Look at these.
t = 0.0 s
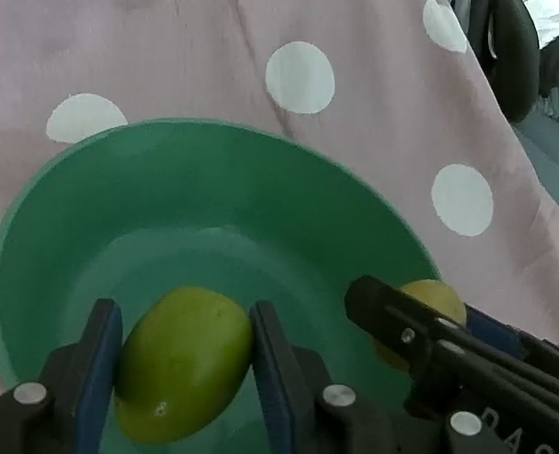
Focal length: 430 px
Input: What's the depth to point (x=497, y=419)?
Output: 0.079m
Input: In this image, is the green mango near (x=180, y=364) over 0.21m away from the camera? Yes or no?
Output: No
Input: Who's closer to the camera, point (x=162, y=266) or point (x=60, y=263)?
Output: Point (x=60, y=263)
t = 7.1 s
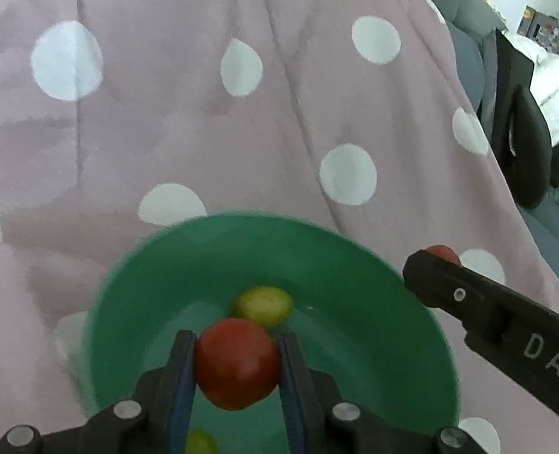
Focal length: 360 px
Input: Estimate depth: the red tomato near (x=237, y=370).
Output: 0.102m
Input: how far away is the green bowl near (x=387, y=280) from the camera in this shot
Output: 0.243m
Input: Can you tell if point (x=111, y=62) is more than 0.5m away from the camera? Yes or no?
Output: No
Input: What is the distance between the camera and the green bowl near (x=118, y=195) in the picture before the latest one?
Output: 0.222m
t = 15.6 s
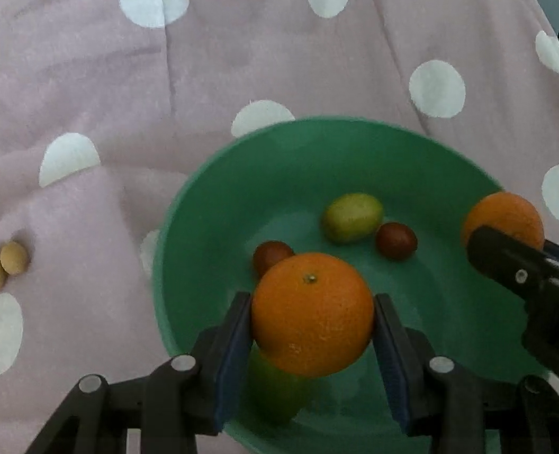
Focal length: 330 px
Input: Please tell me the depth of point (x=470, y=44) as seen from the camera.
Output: 0.286m
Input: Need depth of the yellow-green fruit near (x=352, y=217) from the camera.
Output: 0.216m
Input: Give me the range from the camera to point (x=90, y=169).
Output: 0.238m
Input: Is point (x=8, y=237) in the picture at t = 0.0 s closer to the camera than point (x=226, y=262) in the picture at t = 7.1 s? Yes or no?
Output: Yes
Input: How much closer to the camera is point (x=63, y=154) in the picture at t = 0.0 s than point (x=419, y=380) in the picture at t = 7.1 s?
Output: 0.033m
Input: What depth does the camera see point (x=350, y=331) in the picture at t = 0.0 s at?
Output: 0.253m
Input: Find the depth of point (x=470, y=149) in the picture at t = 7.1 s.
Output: 0.404m
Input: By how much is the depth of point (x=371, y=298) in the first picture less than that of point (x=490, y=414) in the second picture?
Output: 0.127m
